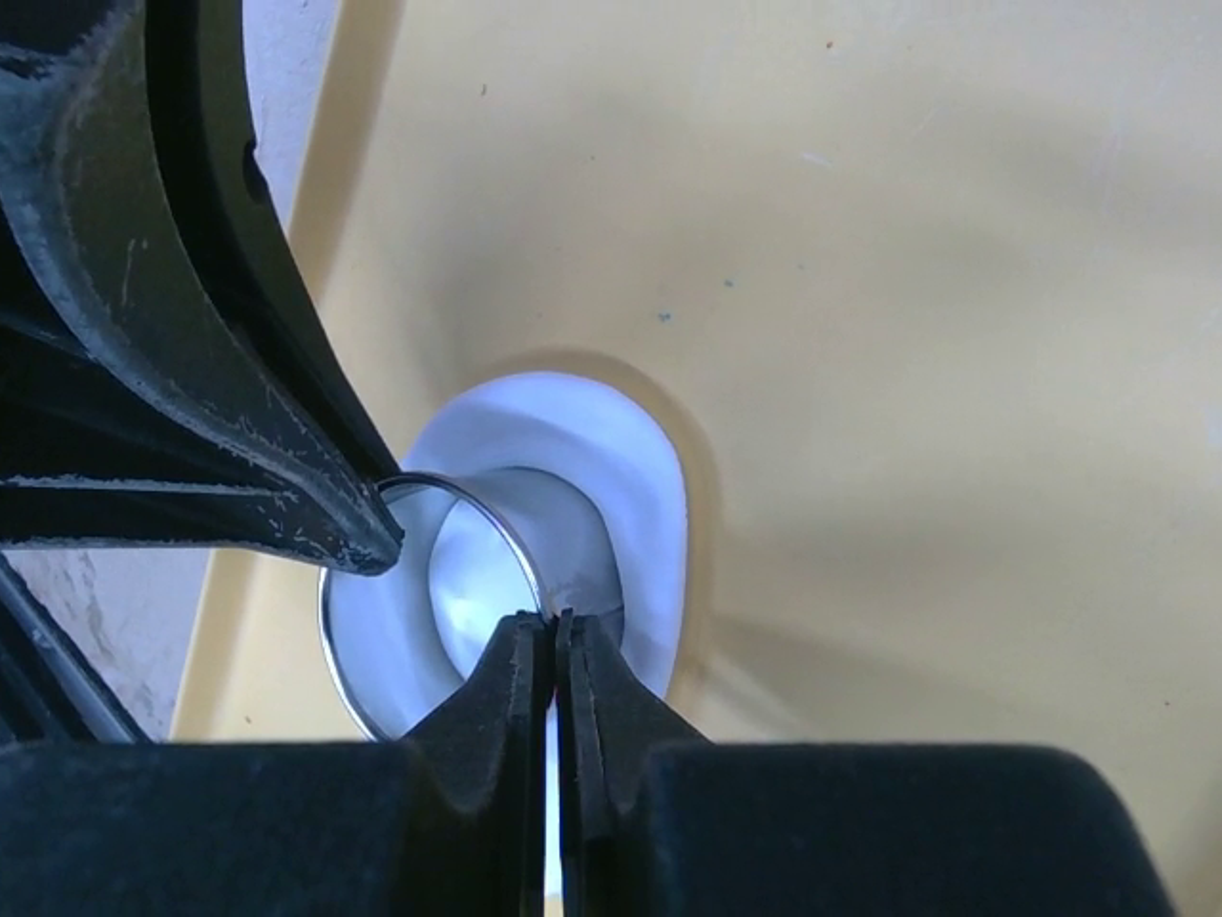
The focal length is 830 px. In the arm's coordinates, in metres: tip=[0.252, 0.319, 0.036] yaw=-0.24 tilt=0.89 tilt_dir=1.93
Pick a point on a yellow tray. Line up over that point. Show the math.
Yellow tray: at (936, 239)
Where the gripper would land: (620, 589)
Error right in the image ≈ 0.055 m
Error up in the image ≈ 0.066 m
Image right, in the arm's axes = (cos(yaw), sin(yaw)) = (cos(-0.24), sin(-0.24)) = (0.971, -0.238)
Image up, in the arm's axes = (-sin(yaw), cos(yaw)) = (0.238, 0.971)
Move = error right · image right + error up · image up = 0.055 · (0.971, -0.238) + 0.066 · (0.238, 0.971) = (0.069, 0.051) m
Target = tip + move = (0.252, 0.319) + (0.069, 0.051) = (0.321, 0.370) m
Distance to move = √(0.069² + 0.051²) = 0.086 m
Lined up before moving (within 0.02 m)? 0.086 ≥ 0.02, so no
